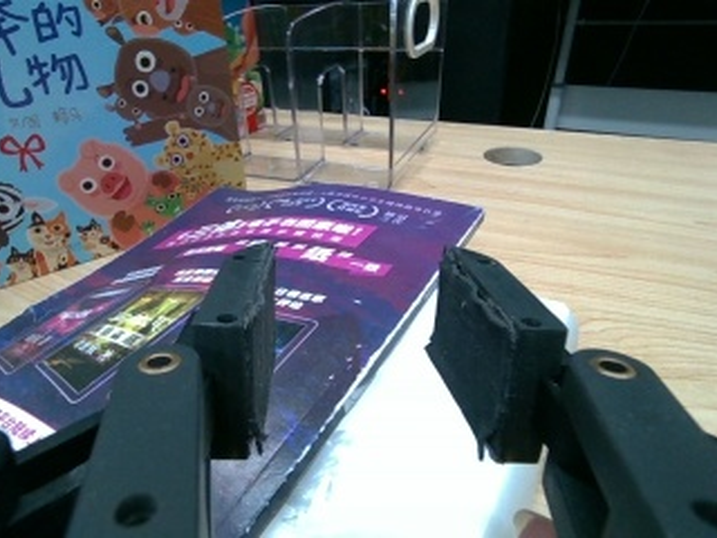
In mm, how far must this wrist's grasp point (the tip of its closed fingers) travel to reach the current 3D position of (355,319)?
71

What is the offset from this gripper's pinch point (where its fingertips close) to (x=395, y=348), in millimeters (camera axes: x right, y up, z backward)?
(14, -22, -66)

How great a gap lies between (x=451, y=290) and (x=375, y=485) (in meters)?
0.066

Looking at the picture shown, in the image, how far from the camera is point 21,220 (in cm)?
27.9

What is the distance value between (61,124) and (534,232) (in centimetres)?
30.1

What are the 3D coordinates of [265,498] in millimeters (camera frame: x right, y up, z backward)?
(-24, -59, -122)

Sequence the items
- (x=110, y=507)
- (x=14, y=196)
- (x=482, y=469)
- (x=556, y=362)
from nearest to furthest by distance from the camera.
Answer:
(x=110, y=507) < (x=556, y=362) < (x=482, y=469) < (x=14, y=196)

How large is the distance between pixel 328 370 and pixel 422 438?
0.036 m

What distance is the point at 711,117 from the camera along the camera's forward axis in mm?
1595

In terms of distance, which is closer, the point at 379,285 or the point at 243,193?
the point at 379,285

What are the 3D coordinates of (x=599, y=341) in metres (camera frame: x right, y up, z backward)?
(0.113, -0.034, -0.239)

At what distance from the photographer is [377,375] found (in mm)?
168

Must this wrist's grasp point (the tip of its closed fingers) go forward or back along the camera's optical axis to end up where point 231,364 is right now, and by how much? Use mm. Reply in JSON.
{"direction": "back", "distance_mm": 37}

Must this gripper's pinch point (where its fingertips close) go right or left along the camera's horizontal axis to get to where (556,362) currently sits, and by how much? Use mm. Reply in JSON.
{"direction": "right", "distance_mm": 30}

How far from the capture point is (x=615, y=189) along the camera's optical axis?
382 millimetres

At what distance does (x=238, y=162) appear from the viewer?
34.6 cm

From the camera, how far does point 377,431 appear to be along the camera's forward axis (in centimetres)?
14.8

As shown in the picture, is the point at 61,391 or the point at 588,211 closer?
the point at 61,391

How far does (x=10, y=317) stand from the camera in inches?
10.37

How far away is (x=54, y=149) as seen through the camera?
274 mm

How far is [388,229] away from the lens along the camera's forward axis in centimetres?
24.0

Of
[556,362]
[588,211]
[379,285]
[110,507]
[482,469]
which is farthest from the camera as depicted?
[588,211]

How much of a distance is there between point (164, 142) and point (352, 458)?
0.829 feet

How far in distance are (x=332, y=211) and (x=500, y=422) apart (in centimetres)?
19.1

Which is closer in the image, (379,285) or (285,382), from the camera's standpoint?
(285,382)

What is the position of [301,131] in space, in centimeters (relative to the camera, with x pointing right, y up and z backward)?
(-4.8, 11.4, -39.9)

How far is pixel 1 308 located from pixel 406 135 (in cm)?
30.6
